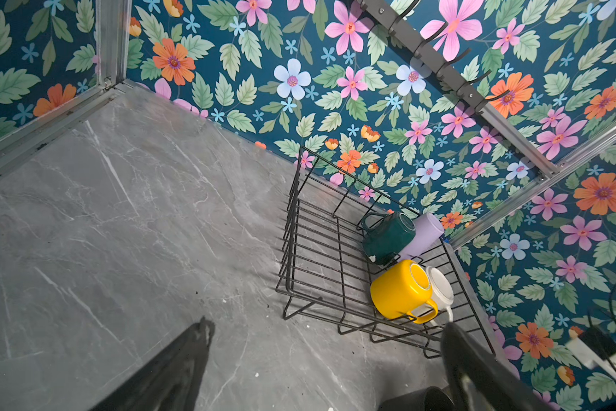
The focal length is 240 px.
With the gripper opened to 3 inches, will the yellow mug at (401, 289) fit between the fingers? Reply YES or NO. NO
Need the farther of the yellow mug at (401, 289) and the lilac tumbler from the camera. lilac tumbler
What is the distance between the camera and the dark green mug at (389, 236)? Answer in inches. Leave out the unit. 20.6
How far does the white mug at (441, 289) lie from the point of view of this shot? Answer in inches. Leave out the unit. 19.7
